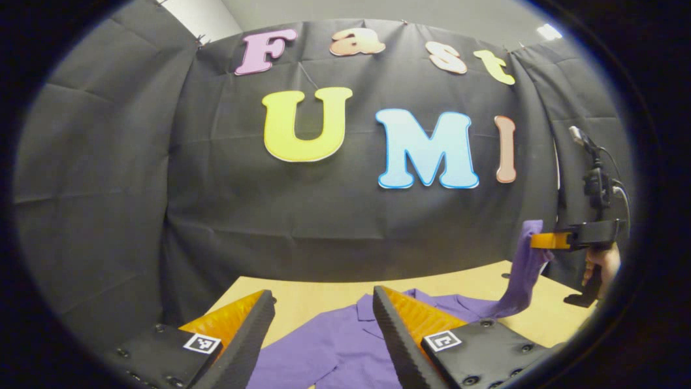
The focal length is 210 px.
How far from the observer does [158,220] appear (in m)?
0.68

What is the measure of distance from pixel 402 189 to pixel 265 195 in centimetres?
48.8

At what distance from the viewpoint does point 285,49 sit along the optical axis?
75.4cm

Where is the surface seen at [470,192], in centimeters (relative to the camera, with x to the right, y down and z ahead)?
(49.7, -1.0, 72.1)

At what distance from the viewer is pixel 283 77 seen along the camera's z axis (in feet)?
2.47

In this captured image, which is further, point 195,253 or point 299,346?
point 195,253

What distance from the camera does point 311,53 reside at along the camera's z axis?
2.477 feet

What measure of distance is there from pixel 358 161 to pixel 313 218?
27.5 cm

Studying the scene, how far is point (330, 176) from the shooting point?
0.71 m

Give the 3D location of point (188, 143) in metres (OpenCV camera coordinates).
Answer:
(-0.710, -0.272, 0.731)

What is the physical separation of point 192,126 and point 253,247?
701 millimetres

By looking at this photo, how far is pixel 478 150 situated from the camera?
0.71 meters

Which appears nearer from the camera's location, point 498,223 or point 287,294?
point 287,294

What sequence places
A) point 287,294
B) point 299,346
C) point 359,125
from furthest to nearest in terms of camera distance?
point 359,125, point 287,294, point 299,346

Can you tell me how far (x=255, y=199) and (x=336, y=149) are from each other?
36.1 centimetres

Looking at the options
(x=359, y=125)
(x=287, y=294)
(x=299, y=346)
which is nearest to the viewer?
(x=299, y=346)

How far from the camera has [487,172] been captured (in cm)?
72.2

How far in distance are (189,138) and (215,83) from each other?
352 mm

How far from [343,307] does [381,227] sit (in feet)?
1.08

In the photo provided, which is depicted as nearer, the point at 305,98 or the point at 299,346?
the point at 299,346

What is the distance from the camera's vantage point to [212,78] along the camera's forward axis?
29.77 inches

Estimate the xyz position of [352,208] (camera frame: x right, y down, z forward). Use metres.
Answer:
(0.024, 0.056, 0.713)

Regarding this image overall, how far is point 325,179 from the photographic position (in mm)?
713
